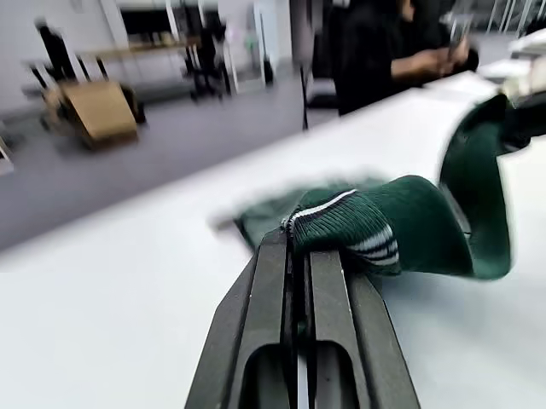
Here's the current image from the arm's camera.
Pick the farther one: the spot at x=507, y=375 or the T-shirt at x=375, y=225.
Answer: The spot at x=507, y=375
The spot at x=317, y=226 — depth? Roughly is fine.
Answer: 7 centimeters
Which is farther out, the spot at x=235, y=232 or the spot at x=357, y=225?
Answer: The spot at x=235, y=232
What's the distance from my viewpoint to the spot at x=215, y=320? Roughly is fine.
Answer: 6 centimeters
What depth does the camera see the spot at x=353, y=297 at? Roughly is fine.
Answer: 6 centimeters
